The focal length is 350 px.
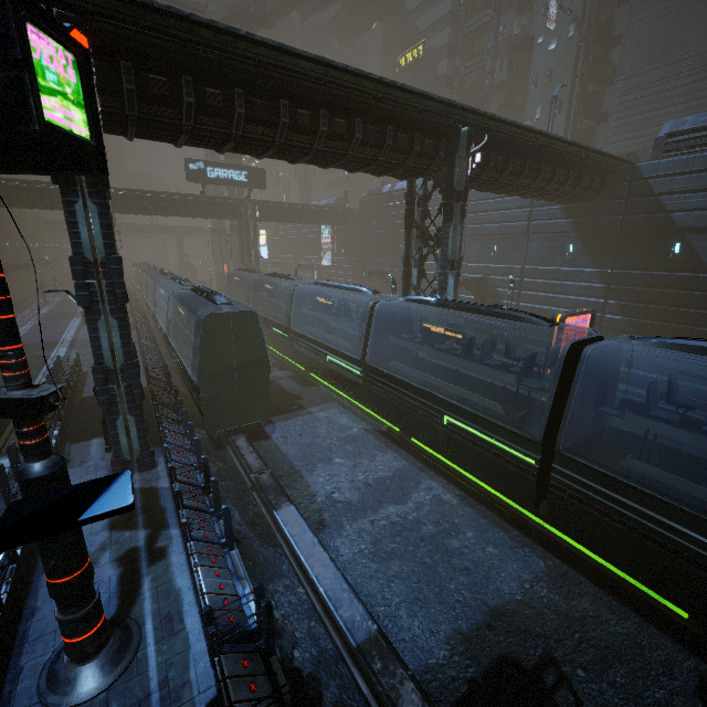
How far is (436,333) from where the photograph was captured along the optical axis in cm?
1201

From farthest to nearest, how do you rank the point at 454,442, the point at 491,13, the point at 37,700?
the point at 491,13, the point at 454,442, the point at 37,700

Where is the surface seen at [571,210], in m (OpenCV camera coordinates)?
(14.62, -9.59, 23.69)

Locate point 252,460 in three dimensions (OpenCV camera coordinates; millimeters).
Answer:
(-3637, 3835, 12719)

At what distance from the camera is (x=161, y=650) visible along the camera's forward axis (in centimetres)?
634

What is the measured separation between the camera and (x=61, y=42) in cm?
385

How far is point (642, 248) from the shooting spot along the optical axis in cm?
2095

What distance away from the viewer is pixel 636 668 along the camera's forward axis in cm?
711

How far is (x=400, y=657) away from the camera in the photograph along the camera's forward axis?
659 centimetres

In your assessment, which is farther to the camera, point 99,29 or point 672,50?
point 672,50

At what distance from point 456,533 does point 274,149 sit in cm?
1331

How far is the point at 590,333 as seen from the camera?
44.8ft

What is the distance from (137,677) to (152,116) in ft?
40.8

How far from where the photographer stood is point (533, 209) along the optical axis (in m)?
25.8

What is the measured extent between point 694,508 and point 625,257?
2009cm

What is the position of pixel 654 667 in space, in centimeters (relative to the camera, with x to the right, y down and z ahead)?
(607, 634, 713)

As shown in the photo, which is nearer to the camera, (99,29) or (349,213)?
(99,29)

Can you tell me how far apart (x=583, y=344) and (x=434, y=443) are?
5.97m

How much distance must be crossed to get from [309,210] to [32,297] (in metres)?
42.0

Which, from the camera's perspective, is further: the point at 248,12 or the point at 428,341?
the point at 248,12

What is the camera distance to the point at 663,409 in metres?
8.52

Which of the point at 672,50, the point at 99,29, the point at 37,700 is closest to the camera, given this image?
the point at 37,700

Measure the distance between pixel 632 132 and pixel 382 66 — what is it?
38791mm
